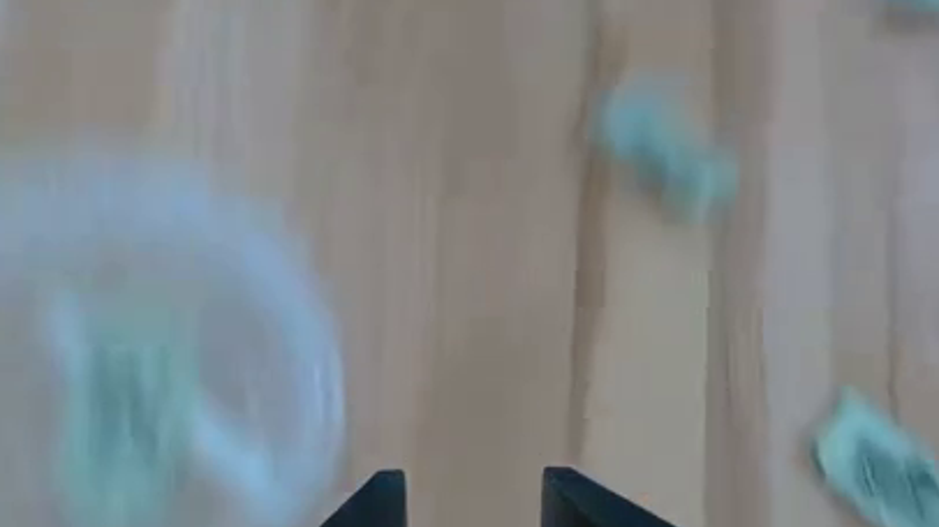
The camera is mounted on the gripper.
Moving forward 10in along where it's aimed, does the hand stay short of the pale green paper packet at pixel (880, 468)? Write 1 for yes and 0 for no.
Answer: 0
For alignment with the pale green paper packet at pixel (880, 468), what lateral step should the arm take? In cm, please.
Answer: 14.9 right
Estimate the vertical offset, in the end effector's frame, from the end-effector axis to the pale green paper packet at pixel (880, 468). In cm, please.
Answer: 6.2 down
